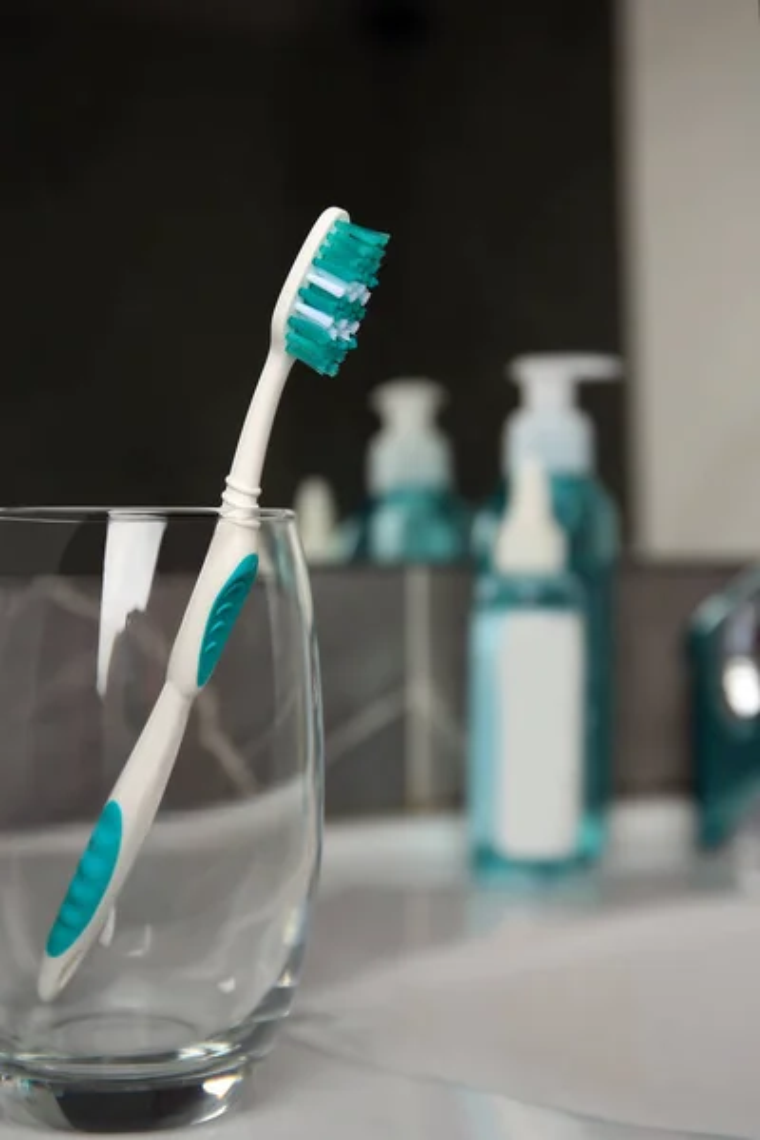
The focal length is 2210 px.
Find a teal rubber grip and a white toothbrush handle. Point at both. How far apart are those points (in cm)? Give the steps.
Teal rubber grip: at (88, 882), depth ≈ 46.7 cm
White toothbrush handle: at (152, 753), depth ≈ 47.3 cm
Offset in the image plane ≈ 3.0 cm
Depth offset = 47.3 - 46.7 = 0.6 cm
Distance = √(offset in the image plane² + depth offset²) = √(3.0² + 0.6²) = 3.1 cm
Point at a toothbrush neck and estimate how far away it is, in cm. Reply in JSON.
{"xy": [255, 436], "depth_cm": 48.8}
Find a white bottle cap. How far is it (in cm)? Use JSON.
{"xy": [553, 411], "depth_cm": 80.8}
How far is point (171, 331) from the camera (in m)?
0.820
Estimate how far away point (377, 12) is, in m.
0.881
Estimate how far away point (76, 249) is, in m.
0.804
